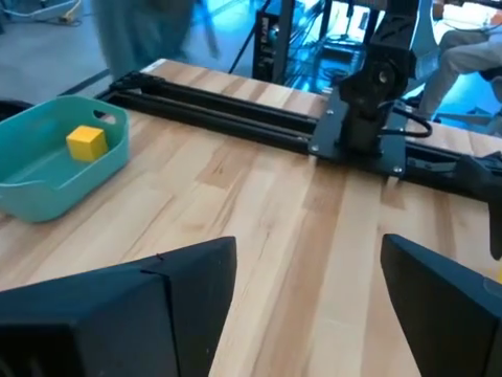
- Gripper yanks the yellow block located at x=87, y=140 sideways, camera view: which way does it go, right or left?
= right
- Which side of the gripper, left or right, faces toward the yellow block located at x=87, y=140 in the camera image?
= left
